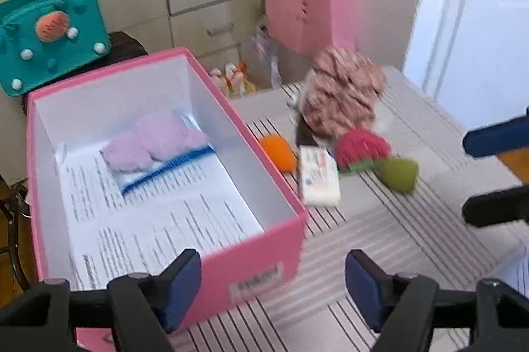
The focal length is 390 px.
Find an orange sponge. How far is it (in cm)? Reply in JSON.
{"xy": [278, 144], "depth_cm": 44.6}
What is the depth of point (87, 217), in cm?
39.8
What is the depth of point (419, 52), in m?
0.821
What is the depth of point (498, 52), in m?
0.949
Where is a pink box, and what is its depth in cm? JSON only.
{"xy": [81, 111], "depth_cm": 43.1}
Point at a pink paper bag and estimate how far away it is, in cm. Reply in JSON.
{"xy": [310, 4], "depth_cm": 94.0}
